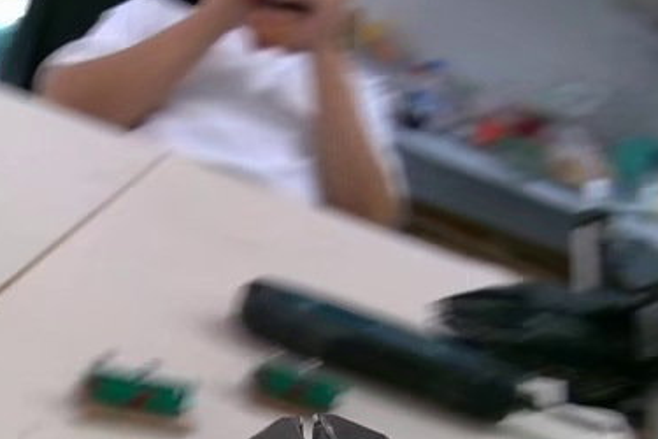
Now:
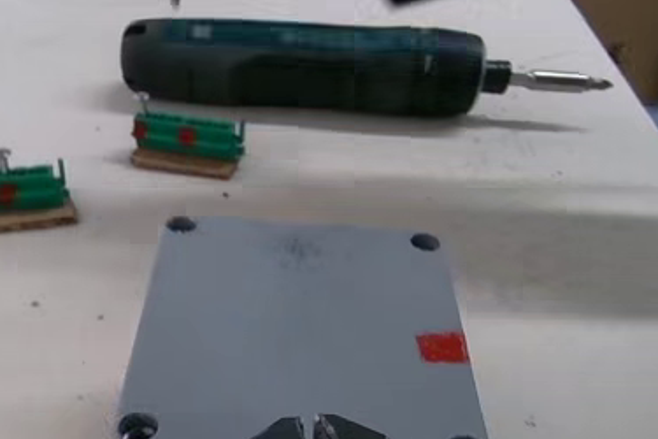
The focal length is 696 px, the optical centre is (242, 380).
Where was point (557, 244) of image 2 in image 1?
out of view
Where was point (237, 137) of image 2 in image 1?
[327, 398]
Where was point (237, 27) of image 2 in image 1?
[338, 308]
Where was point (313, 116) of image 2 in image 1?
[378, 391]
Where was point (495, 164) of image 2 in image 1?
out of view
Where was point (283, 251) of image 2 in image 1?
out of view
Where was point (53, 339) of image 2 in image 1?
out of view
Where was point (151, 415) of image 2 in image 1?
out of view
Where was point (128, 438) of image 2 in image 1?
out of view
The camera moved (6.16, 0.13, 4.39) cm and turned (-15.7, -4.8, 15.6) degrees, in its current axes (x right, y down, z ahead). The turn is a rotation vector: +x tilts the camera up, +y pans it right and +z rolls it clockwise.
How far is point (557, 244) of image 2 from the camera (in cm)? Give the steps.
Same point in image 1: out of view, so can't triangulate
Depth by eye ≈ 27.4 cm
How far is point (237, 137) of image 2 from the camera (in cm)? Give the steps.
Same point in image 1: (327, 398)
Lens distortion: small
With the camera's turn undone = (327, 398) rotated by (15.7, 4.8, -15.6) degrees = (366, 171)
Disparity in x = 366 - 237 = 129 px
Pixels from centre = 366 - 242 = 124 px
Depth = (focal length · move right - pixels from centre · move ahead) / disparity = (696 · 6.16 - 124 · 4.39) / 129 = (4287.36 - 544.36) / 129 = 3743 / 129 = 29.0 cm
